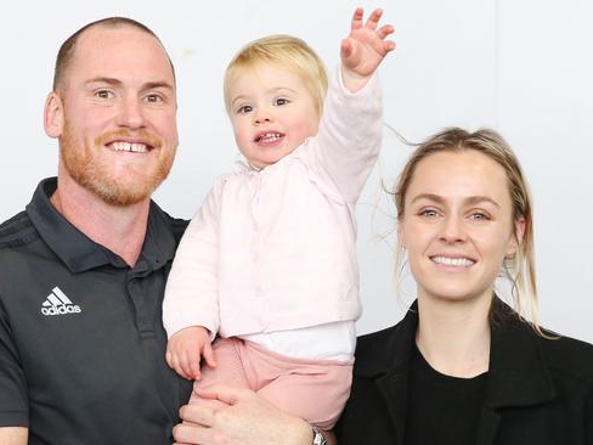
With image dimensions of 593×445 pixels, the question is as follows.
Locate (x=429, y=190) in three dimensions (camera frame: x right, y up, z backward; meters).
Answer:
(0.28, 0.07, -2.33)

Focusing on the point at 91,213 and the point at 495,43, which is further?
the point at 495,43

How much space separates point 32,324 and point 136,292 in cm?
25

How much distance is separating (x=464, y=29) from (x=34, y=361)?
2.32m

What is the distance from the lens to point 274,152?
2527mm

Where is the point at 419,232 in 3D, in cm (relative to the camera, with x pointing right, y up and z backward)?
(26, -2, -231)

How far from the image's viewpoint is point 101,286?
2.38 metres

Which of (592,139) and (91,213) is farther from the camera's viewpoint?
(592,139)

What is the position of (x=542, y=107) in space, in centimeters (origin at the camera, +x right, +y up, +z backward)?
(87, 41, -387)

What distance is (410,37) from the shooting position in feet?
13.1

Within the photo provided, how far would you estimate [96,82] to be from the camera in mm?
2511

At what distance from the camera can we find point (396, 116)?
398 cm

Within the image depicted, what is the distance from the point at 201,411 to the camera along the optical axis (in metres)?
2.28

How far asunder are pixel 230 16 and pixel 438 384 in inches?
75.3

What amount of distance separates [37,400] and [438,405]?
2.73 feet

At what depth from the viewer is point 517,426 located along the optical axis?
7.26ft

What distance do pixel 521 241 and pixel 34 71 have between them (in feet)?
6.18

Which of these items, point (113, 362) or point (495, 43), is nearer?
point (113, 362)

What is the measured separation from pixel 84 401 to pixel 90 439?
79 mm

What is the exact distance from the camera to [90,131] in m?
2.49

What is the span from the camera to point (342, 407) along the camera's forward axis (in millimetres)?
2397
